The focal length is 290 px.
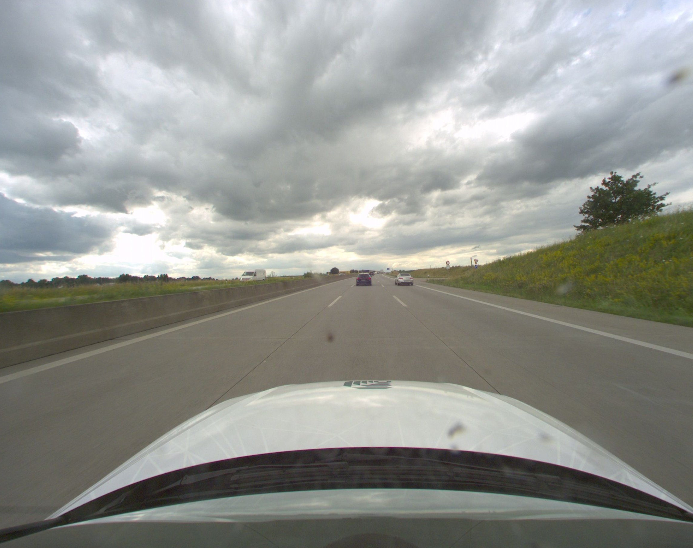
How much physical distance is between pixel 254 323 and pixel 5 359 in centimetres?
499

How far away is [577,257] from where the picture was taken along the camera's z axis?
21.1m

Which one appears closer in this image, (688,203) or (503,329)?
(503,329)

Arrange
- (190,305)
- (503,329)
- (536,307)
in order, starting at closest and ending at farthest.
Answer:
(503,329) < (190,305) < (536,307)

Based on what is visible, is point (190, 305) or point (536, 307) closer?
point (190, 305)

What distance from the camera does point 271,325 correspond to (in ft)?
29.1

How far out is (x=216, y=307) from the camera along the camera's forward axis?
40.5 feet

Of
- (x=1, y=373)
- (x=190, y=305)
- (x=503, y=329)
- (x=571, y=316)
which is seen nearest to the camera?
(x=1, y=373)

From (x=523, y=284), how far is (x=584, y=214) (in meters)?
14.1

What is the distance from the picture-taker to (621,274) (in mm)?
14935

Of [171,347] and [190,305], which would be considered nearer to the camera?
[171,347]

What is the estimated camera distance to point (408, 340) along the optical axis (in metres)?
6.50

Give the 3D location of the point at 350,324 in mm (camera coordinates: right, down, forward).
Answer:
(144, 1468, 8571)

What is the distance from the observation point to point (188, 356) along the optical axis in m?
5.72

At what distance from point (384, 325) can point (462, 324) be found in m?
2.24

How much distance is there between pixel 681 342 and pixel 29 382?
37.9 ft

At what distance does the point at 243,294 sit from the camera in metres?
15.2

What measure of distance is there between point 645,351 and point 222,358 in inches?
305

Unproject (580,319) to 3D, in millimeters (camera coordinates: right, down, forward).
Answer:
(7207, 1380, 8578)

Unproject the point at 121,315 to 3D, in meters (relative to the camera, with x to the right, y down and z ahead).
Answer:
(-5.74, 1.05, 7.86)

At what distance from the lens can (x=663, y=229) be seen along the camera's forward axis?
1636 cm

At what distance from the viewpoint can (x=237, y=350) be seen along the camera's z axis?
610 centimetres

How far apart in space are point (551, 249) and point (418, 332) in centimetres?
2665
